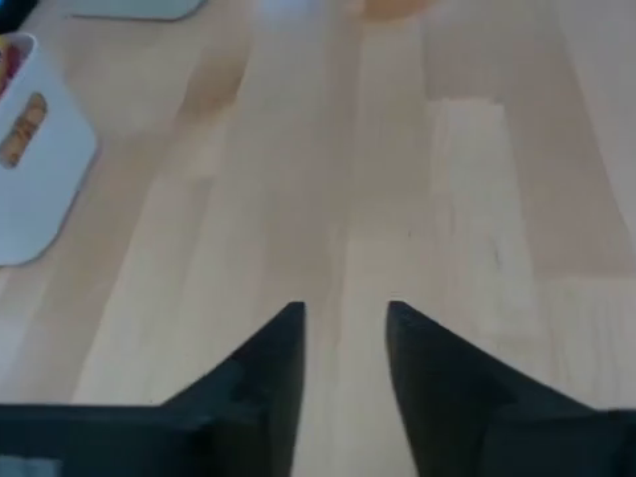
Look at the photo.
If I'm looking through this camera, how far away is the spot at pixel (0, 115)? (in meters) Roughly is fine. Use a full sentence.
The estimated depth of the spot at pixel (0, 115) from the camera is 0.24m.
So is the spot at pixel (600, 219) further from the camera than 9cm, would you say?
Yes.
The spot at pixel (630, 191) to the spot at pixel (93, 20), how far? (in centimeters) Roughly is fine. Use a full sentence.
The real-world distance between the spot at pixel (630, 191) and the spot at pixel (93, 20) is approximately 51cm.
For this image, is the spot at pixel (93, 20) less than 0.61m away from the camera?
Yes.
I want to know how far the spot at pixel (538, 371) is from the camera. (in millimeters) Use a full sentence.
The spot at pixel (538, 371) is at a depth of 194mm.
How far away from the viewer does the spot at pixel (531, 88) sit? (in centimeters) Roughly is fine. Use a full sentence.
The spot at pixel (531, 88) has a depth from the camera of 29cm.
